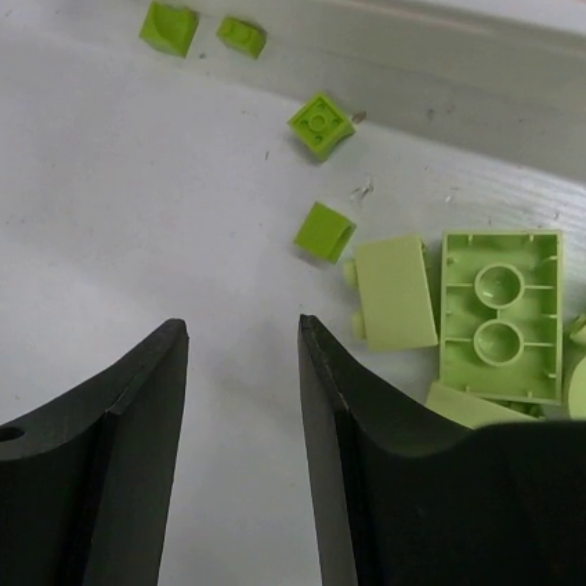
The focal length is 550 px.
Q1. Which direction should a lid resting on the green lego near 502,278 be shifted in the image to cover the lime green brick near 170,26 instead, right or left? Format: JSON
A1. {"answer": "left"}

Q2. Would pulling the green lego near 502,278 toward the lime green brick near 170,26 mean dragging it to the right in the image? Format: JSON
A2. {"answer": "no"}

